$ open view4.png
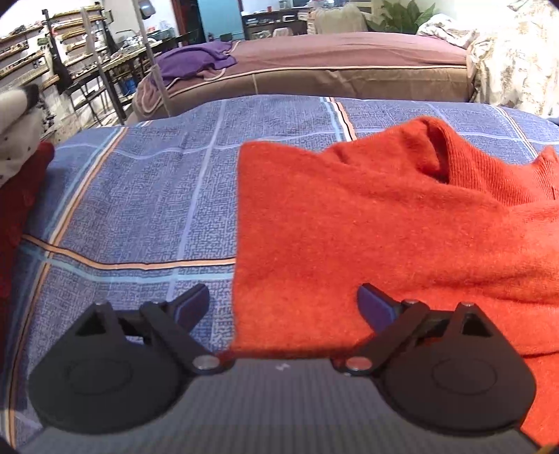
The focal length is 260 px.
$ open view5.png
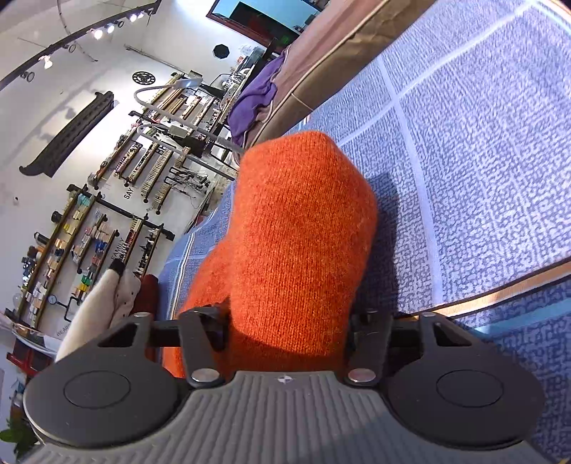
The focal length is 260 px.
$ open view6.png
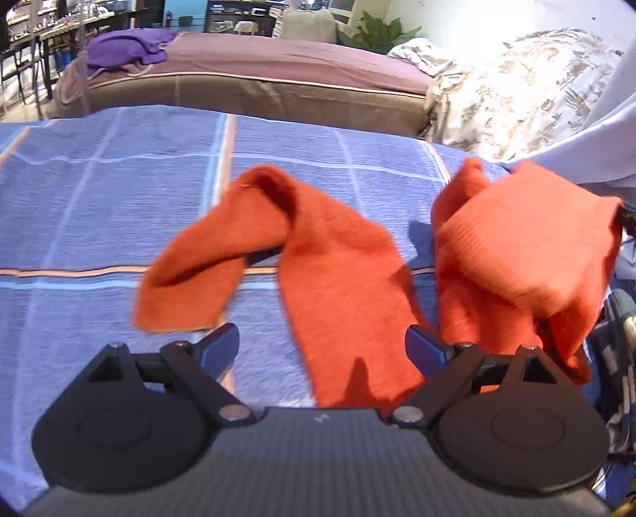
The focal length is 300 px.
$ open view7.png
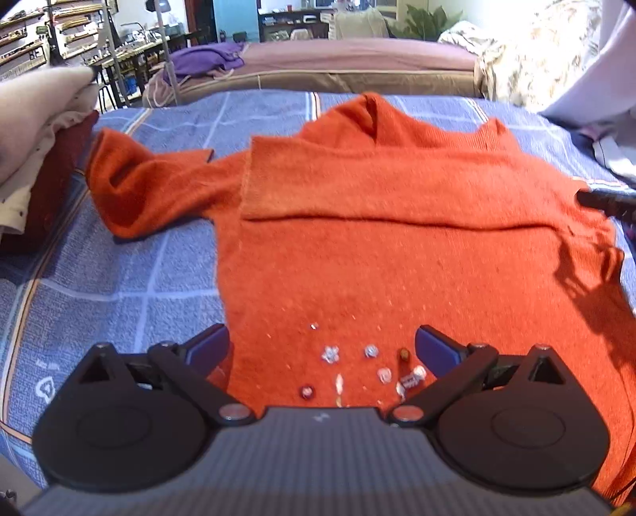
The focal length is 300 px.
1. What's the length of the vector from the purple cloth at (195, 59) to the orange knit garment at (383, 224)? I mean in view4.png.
Around 73.8 centimeters.
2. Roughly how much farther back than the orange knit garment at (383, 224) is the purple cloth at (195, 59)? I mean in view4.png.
Around 45.7 centimeters.
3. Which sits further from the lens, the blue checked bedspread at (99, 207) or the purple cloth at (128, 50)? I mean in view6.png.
The purple cloth.
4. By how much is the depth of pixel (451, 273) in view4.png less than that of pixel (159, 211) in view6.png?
9.8 centimeters.
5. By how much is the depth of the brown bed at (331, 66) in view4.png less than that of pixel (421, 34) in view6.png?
83.9 centimeters.
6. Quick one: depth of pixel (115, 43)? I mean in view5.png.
Around 335.3 centimeters.
